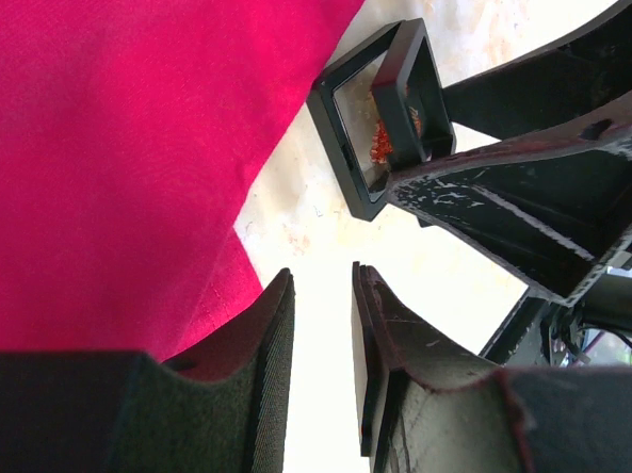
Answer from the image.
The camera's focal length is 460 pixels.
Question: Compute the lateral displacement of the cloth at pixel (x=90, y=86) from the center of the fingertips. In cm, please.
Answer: 6.2 cm to the left.

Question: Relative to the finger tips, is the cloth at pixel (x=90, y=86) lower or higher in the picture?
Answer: Higher.

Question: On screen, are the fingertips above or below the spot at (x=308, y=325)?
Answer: Above.

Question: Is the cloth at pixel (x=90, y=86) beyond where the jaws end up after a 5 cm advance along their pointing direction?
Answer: Nope.

